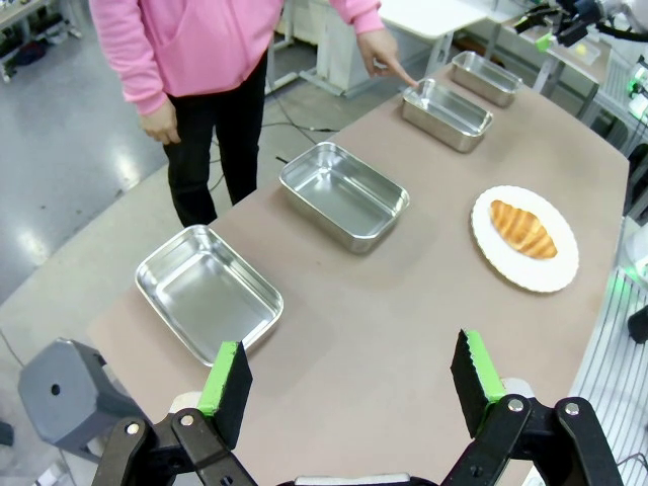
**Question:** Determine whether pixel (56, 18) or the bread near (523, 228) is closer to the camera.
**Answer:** the bread near (523, 228)

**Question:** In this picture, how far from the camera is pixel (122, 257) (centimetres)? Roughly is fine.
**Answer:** about 153 centimetres

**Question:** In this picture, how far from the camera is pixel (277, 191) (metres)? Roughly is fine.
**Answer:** about 0.60 metres

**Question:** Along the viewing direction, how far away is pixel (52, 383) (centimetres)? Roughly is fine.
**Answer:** about 76 centimetres

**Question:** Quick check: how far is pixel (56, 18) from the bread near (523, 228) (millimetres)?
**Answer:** about 4916 millimetres

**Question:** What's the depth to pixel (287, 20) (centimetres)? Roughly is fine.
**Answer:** about 241 centimetres

